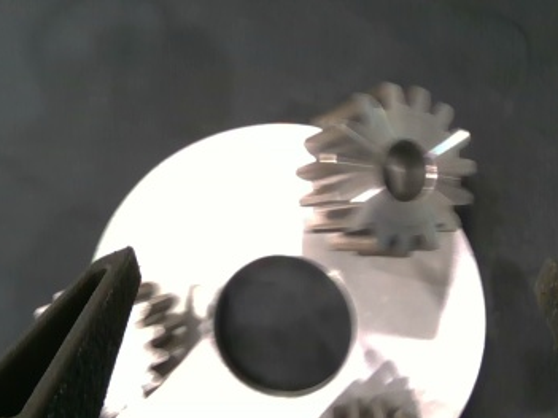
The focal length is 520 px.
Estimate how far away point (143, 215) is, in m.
0.179
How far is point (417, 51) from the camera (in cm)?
17.1
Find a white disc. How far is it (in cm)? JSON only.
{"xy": [212, 215], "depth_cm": 17.7}
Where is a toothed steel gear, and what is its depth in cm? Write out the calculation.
Location: (385, 174)
Edge pixels: (377, 253), (395, 84)
Size in the image = sqrt((395 - 377)^2 + (253 - 84)^2) = 170 px
True size: about 4.2 cm
Depth = focal length * true size / size in the image = 520 * 4.2 / 170 = 12.8 cm
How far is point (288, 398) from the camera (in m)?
0.182
